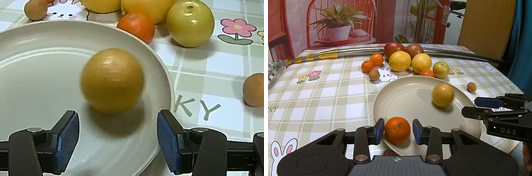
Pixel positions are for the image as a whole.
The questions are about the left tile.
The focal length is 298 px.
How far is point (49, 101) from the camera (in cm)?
23.3
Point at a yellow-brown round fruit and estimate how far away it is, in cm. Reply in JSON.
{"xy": [113, 80], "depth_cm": 18.7}
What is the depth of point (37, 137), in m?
0.095
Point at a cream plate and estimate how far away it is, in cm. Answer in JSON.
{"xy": [29, 56], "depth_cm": 27.7}
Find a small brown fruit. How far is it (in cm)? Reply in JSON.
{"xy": [257, 89], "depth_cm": 20.9}
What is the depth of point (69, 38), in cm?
28.5
